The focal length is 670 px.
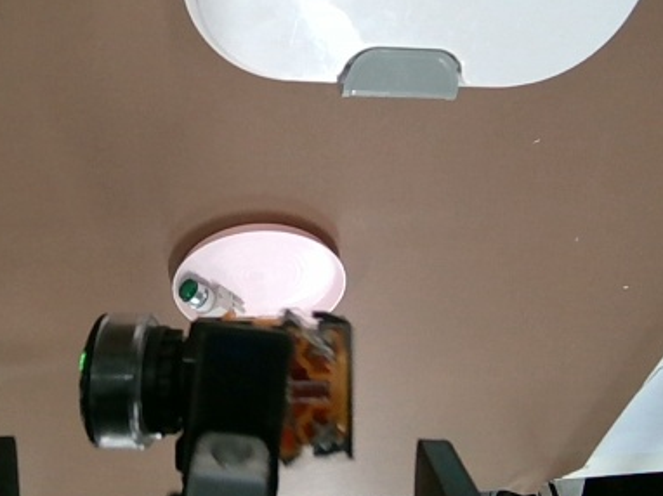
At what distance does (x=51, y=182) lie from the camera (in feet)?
1.918

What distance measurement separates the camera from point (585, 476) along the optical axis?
4.257 ft

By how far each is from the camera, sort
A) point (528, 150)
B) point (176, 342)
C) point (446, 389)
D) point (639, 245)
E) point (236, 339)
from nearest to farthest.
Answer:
point (236, 339) → point (176, 342) → point (528, 150) → point (639, 245) → point (446, 389)

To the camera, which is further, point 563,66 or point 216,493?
point 563,66

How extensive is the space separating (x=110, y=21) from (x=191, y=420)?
32.0 centimetres

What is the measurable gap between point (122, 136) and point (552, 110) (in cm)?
37.6

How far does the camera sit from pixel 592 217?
0.728 meters

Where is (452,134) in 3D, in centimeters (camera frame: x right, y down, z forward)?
(10.6, -10.2, 61.2)

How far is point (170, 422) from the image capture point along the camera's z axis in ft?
1.092

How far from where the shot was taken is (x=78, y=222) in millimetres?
628

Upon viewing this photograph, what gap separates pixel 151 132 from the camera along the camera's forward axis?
1.837 feet

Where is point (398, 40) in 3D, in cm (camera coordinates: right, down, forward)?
(3.4, -10.8, 35.0)

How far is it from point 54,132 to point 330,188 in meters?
0.255

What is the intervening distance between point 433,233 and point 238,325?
42.1 cm

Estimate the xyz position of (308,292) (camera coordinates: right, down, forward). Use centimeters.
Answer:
(-2.7, 4.8, 74.1)

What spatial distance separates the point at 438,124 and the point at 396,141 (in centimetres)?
3.9

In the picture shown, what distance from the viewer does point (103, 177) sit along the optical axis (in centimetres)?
58.9

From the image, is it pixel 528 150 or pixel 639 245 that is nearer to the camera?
pixel 528 150

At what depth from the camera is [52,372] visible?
0.814 metres

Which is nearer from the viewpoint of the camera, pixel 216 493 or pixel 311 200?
pixel 216 493

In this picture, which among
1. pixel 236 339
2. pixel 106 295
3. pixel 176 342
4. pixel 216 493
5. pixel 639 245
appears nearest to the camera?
pixel 216 493

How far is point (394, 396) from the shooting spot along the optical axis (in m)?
0.970

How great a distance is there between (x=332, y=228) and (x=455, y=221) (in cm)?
12.7
